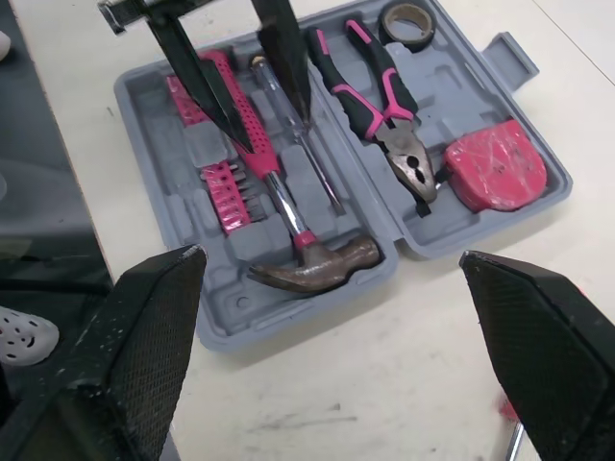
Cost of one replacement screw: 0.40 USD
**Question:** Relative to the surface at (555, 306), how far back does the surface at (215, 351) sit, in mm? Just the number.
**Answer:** 126

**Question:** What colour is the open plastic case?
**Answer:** Bluish grey

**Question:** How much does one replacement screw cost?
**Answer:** One replacement screw costs 0.40 USD.

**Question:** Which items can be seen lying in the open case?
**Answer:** The case holds a hammer, pliers, a slim screwdriver, a roll of tape, a set of bits and a rounded tape measure.

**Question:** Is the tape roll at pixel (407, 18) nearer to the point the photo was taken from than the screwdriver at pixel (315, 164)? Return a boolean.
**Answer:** False

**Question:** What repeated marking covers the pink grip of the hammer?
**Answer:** Dots

